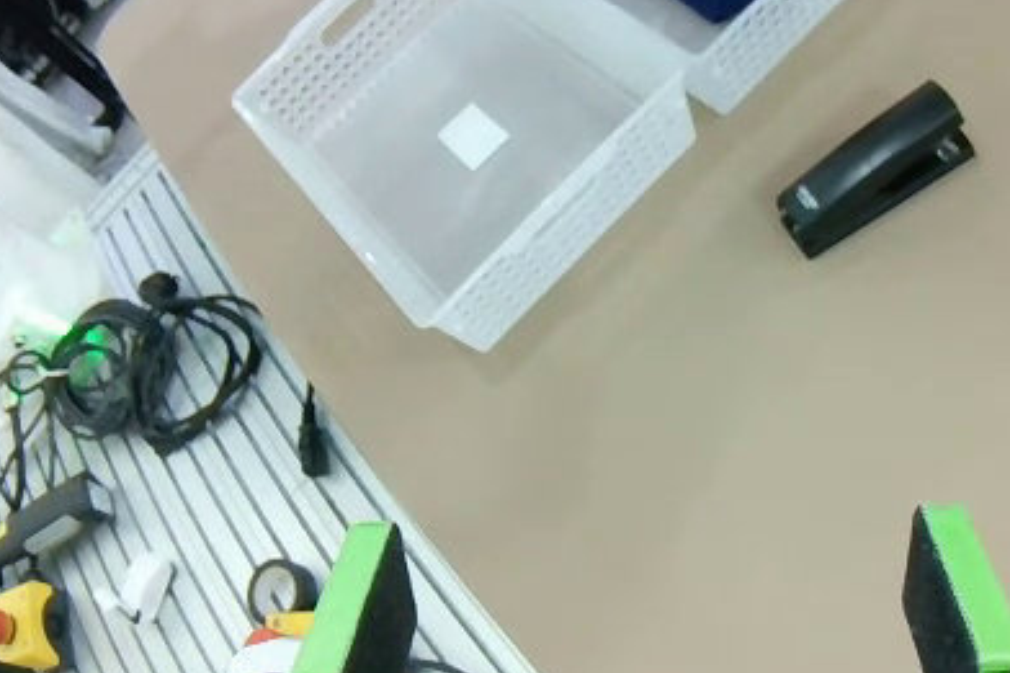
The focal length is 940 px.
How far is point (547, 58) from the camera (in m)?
0.66
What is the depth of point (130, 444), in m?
0.81
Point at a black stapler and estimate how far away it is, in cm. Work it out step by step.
Position in the image: (915, 143)
Opposite edges: (789, 234), (959, 112)
Span in pixels = sqrt((959 - 789)^2 + (234 - 112)^2) = 209 px
True span: about 11.6 cm
Depth = focal length * true span / span in pixels = 940 * 11.6 / 209 = 52.2 cm
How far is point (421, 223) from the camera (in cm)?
62.9
